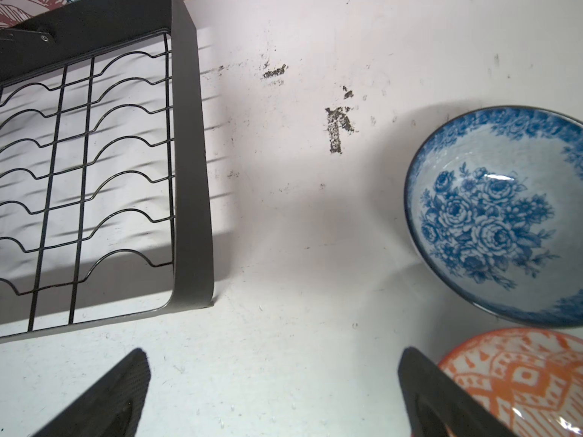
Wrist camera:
Q1. Is the blue-white floral bowl at pixel (521,186) located right or left of the gripper in the camera view?
1: right 2: left
A1. 1

Q2. If the gripper's fingertips can go 40 cm, is the orange-white patterned bowl at pixel (549,383) too far away to reach in a straight line?
1: No 2: Yes
A2. 1

Q3. The blue-white floral bowl at pixel (521,186) doesn't move. Which direction in the frame, up or down, does the orange-white patterned bowl at pixel (549,383) have to travel to reach it?
1: down 2: up
A3. 2

